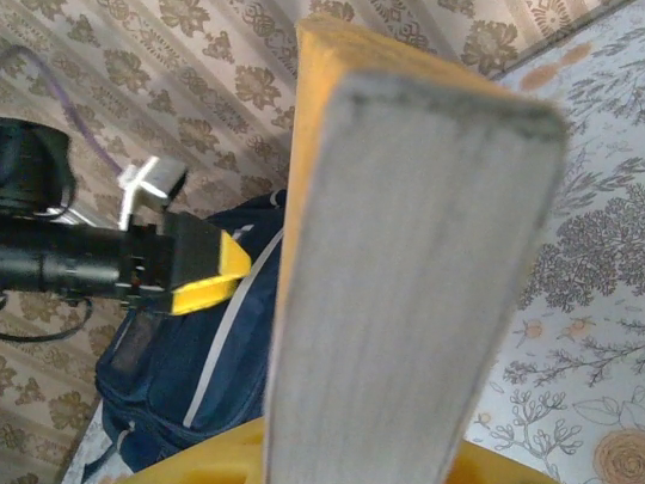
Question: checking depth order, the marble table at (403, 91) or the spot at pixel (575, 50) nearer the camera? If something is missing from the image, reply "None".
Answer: None

